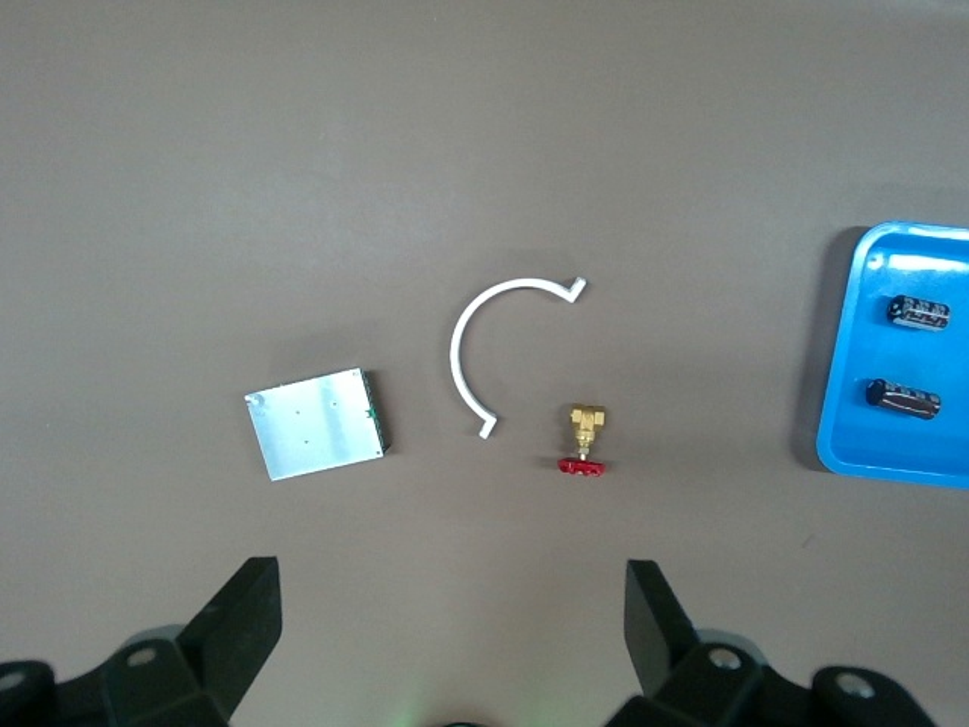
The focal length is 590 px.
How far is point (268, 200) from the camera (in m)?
0.63
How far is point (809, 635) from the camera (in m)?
0.67
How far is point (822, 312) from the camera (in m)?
0.62
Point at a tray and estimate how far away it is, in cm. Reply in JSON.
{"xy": [862, 364], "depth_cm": 62.4}
